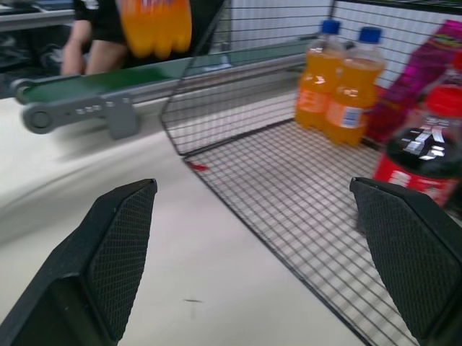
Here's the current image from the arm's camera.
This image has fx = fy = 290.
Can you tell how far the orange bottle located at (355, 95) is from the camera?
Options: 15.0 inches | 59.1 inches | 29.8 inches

15.0 inches

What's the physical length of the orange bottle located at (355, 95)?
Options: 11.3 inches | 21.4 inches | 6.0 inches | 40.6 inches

6.0 inches

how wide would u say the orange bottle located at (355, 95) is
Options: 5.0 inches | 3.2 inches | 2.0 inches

2.0 inches

